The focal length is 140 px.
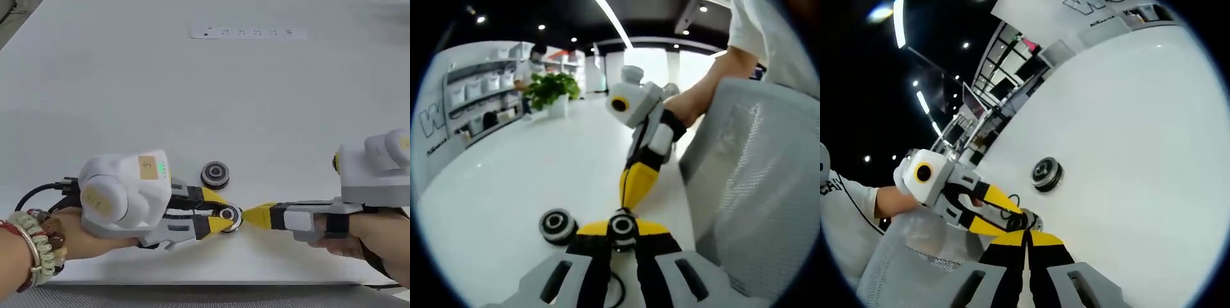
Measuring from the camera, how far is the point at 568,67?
127.00 inches

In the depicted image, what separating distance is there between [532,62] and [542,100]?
3.273 ft

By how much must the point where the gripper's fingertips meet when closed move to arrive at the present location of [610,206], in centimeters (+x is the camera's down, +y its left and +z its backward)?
(0.4, 1.6, -5.2)

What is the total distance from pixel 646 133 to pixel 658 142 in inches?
1.20

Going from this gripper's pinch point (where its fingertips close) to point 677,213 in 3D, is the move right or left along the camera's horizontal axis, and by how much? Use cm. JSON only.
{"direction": "right", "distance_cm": 6.8}

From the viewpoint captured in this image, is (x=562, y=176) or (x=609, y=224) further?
(x=562, y=176)

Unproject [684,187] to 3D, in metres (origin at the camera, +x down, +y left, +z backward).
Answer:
(0.046, -0.098, -0.188)

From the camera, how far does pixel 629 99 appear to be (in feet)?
0.570

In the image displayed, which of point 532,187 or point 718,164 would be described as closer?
point 718,164

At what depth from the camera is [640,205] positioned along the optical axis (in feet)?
0.545

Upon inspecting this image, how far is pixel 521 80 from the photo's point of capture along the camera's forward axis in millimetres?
1005

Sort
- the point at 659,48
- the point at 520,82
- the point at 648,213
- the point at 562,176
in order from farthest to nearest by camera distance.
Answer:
the point at 659,48 → the point at 520,82 → the point at 562,176 → the point at 648,213

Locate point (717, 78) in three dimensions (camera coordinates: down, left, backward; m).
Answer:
(-0.154, -0.191, -0.180)

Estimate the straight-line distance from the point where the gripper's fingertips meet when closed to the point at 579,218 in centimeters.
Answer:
6.3

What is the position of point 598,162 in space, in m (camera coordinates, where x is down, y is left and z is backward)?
(0.009, 0.041, -0.263)

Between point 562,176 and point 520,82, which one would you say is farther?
point 520,82

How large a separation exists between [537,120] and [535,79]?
0.909 ft

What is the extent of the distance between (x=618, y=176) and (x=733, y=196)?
17.5cm

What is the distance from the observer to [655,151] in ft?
0.463

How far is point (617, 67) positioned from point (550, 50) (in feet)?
8.673

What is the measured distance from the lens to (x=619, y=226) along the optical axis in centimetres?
12.0

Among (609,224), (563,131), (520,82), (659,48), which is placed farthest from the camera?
(659,48)

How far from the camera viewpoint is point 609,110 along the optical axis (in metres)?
0.202

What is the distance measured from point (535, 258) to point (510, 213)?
0.092m

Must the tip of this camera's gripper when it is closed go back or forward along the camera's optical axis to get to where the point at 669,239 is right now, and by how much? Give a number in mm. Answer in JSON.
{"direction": "back", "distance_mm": 40}

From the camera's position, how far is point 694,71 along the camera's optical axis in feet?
12.189

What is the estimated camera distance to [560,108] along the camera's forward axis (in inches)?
28.73
